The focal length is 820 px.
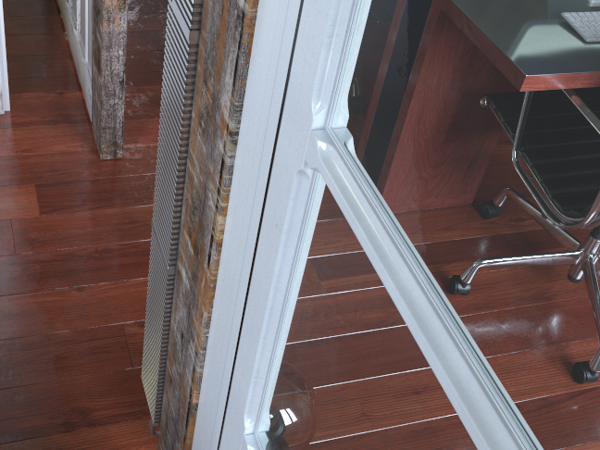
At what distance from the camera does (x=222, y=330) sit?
104 centimetres

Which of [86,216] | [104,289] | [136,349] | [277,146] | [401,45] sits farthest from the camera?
[86,216]

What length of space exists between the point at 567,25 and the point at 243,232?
1.77 ft

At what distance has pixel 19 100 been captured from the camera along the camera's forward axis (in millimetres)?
2648

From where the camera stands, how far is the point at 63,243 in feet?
7.20

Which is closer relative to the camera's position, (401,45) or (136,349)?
(401,45)

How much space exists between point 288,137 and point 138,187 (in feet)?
5.71

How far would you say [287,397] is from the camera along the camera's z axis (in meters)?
0.87

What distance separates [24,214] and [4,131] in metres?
0.40

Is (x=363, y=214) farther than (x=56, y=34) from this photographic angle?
No

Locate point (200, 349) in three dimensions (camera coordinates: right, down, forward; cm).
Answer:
(-14, 17, 112)

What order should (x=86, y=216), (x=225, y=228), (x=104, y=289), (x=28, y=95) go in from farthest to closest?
(x=28, y=95) → (x=86, y=216) → (x=104, y=289) → (x=225, y=228)

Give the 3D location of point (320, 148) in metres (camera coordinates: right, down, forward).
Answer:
(0.02, -0.06, 0.69)

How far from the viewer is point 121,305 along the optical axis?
81.4 inches

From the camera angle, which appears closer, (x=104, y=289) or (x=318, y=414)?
(x=318, y=414)

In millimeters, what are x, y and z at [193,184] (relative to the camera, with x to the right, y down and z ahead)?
(-140, -53, 1069)

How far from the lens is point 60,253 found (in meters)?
2.17

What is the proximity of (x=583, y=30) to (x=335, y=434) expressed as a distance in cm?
46

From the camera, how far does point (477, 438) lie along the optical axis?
1.66 ft

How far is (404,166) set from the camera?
58cm

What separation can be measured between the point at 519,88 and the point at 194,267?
71cm

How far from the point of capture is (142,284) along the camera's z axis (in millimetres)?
2134

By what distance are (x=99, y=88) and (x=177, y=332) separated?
4.26 ft
